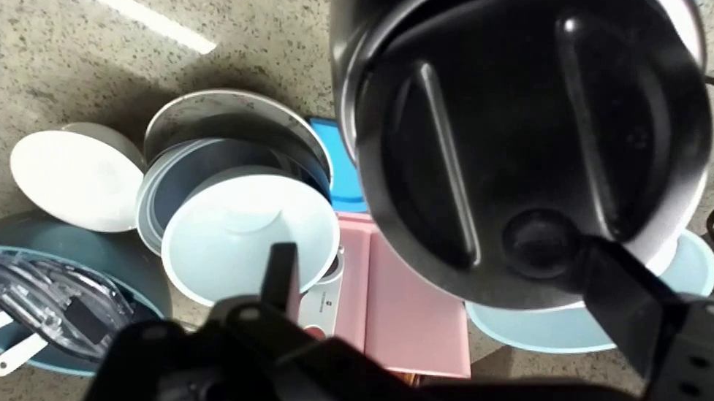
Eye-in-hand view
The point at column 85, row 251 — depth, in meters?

About 0.508 meters

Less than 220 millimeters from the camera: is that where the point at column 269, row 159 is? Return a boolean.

False

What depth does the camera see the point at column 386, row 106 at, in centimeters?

About 17.4 centimeters

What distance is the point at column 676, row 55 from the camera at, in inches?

About 6.2 inches

